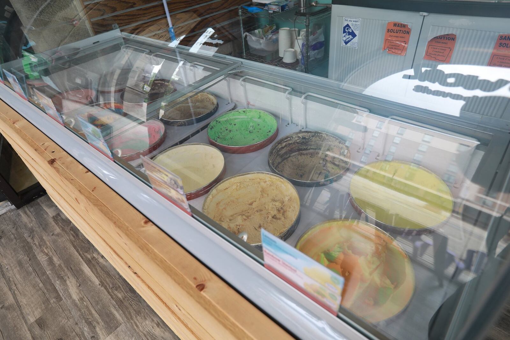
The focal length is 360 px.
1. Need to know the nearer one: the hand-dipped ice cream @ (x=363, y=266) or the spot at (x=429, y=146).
The hand-dipped ice cream @ (x=363, y=266).
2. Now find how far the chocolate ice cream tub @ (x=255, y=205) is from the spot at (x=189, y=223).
About 22.2 cm.
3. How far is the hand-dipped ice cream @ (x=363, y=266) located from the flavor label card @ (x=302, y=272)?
About 17.9 cm.
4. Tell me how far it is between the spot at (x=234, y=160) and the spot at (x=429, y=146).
About 50.7 cm.
